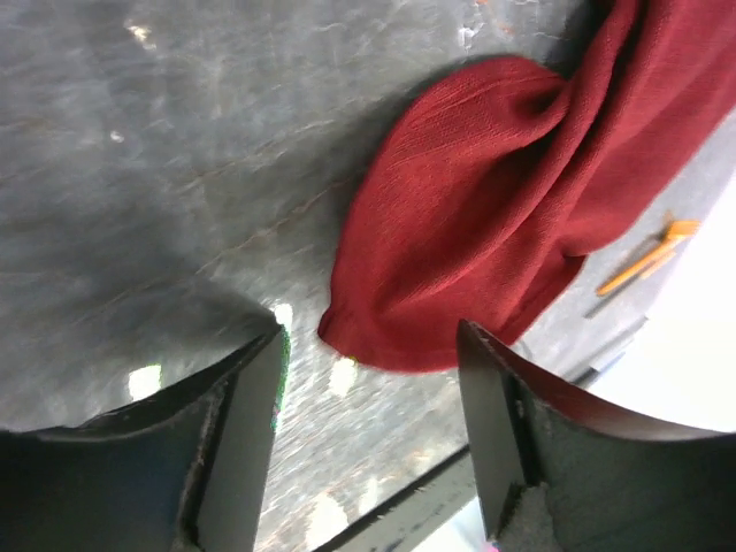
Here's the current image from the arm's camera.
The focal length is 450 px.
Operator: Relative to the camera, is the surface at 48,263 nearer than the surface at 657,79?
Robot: yes
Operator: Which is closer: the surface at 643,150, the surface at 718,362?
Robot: The surface at 643,150 is in front.
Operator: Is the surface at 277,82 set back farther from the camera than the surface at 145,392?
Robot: no
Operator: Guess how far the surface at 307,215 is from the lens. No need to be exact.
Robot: Somewhere near 13 cm.
